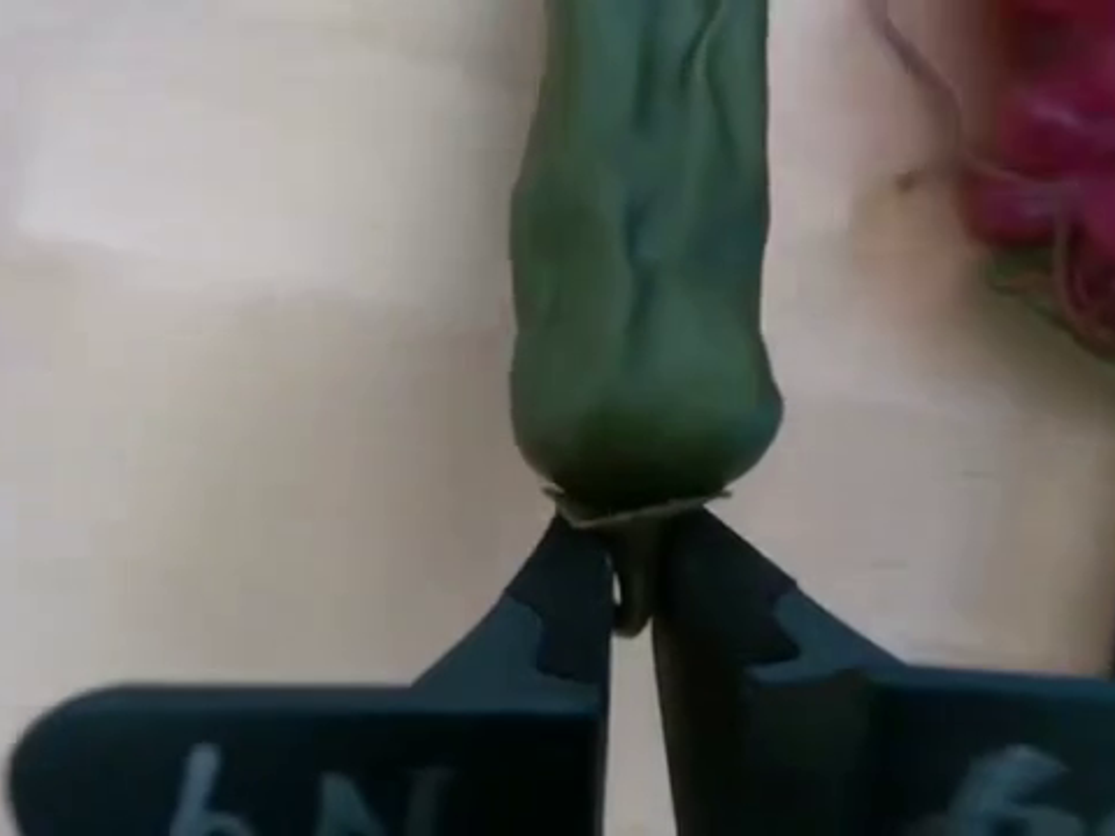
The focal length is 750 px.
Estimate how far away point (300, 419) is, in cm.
13.6
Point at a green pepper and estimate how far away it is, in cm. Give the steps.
Pixel: (646, 405)
Opposite edges: (512, 257), (763, 257)
Span in the image = 763 - 512 = 251 px
True span ≈ 3.2 cm
Depth = focal length · true span / span in the image = 750 · 3.2 / 251 = 9.6 cm
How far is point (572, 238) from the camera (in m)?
0.092
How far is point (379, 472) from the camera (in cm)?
13.9
